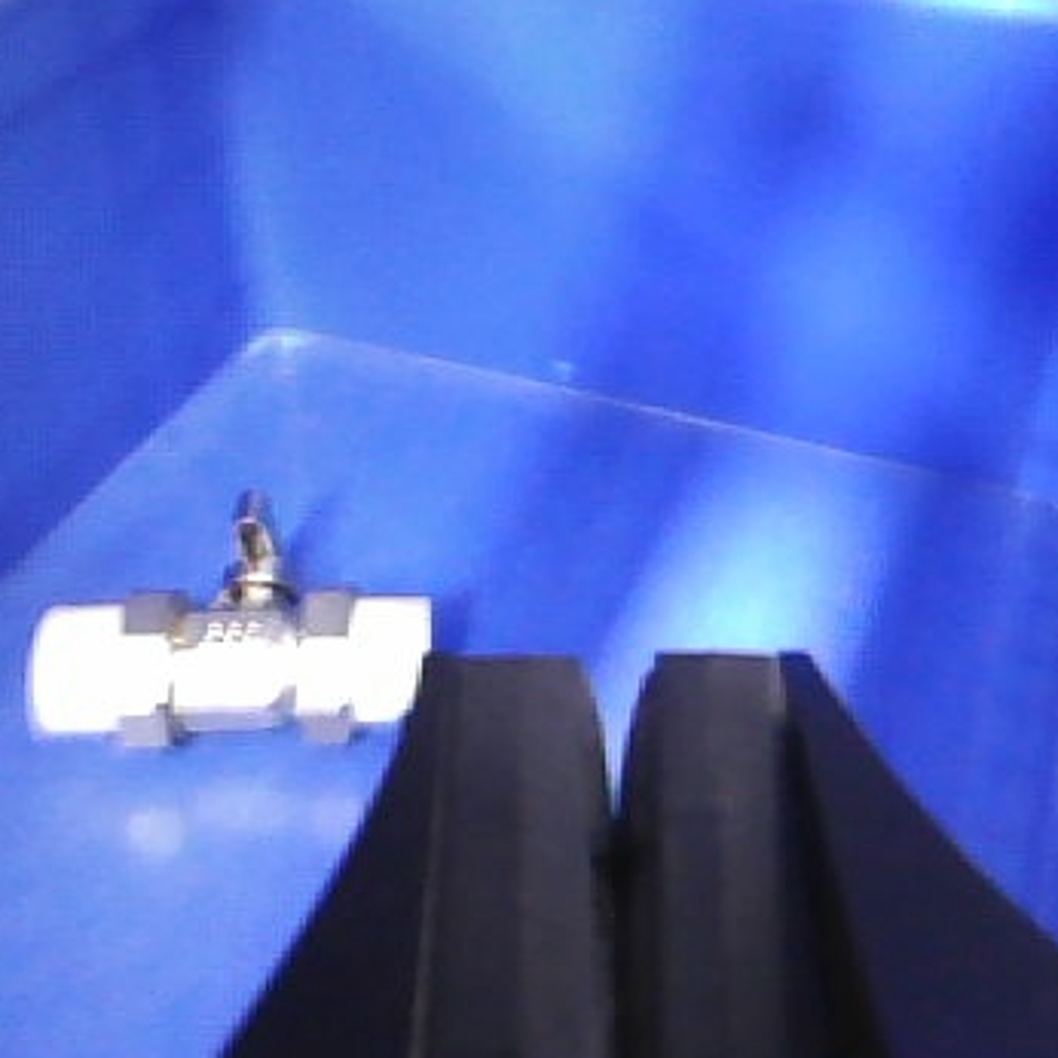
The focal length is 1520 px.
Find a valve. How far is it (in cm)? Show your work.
Position in the image: (157, 671)
Edges: (39, 622), (431, 615)
Span in pixels = sqrt((431 - 39)^2 + (622 - 615)^2) = 392 px
Real span ≈ 9.6 cm
Distance = focal length * real span / span in pixels = 1520 * 9.6 / 392 = 37.2 cm
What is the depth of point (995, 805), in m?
0.38
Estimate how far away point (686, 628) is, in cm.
42.2
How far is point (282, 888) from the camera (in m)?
0.35
